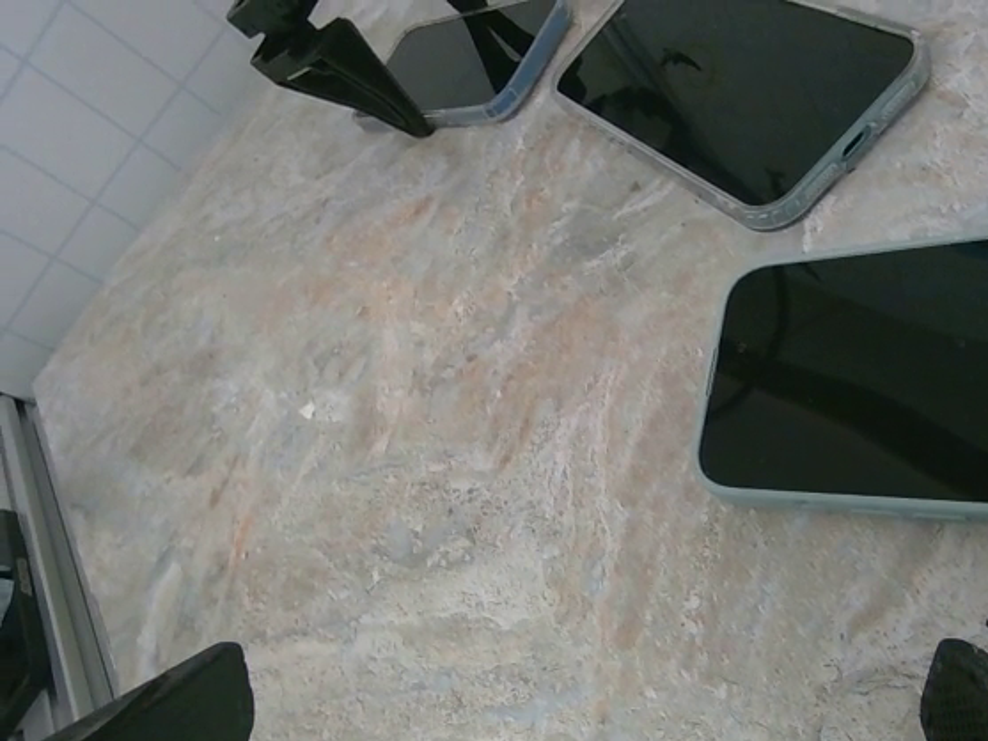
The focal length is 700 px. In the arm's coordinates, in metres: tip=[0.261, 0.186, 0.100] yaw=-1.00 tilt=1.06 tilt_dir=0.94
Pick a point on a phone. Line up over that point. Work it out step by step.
Phone: at (940, 380)
Spot straight below the gripper: (799, 731)
Gap right in the picture ≈ 0.049 m
Gap up in the picture ≈ 0.073 m
Picture right, in the arm's axes = (cos(yaw), sin(yaw)) = (cos(-1.00), sin(-1.00)) = (0.540, -0.841)
Picture up, in the arm's axes = (-sin(yaw), cos(yaw)) = (0.841, 0.540)
Move = gap right * picture right + gap up * picture up = 0.049 * (0.540, -0.841) + 0.073 * (0.841, 0.540) = (0.088, -0.002) m
New position = tip + move = (0.261, 0.186) + (0.088, -0.002) = (0.349, 0.184) m
Length of the move = sqrt(0.088^2 + (-0.002)^2) = 0.088 m
Lined up already (within 0.02 m)? 0.088 >= 0.02, so no
